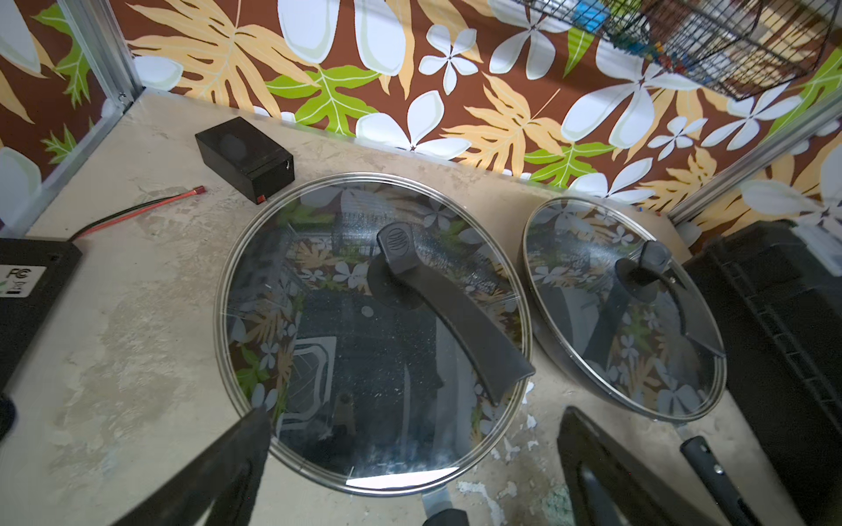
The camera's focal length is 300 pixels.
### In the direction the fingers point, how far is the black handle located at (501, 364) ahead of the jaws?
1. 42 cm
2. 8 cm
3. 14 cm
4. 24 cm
2

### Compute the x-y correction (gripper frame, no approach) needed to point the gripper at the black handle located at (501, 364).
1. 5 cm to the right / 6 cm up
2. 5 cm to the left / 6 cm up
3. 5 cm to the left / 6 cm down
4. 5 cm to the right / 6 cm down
4

